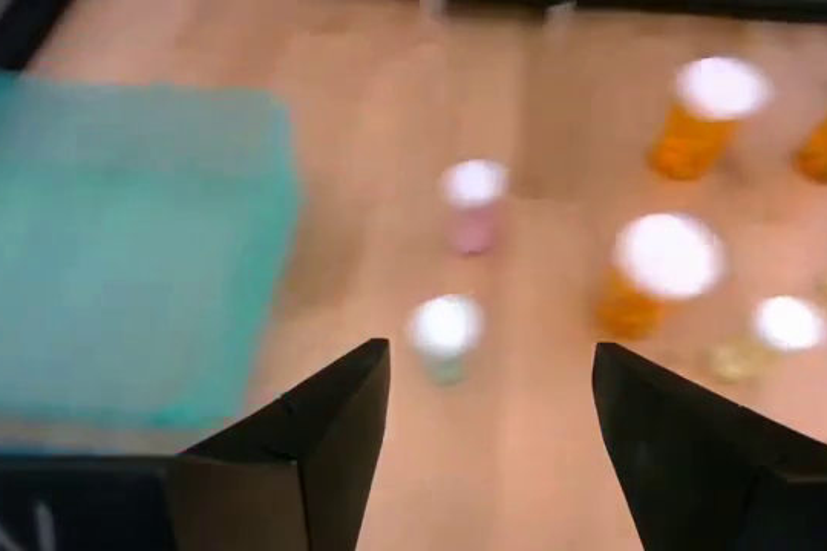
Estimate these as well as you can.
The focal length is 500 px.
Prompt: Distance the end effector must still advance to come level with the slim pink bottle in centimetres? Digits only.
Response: 17.2

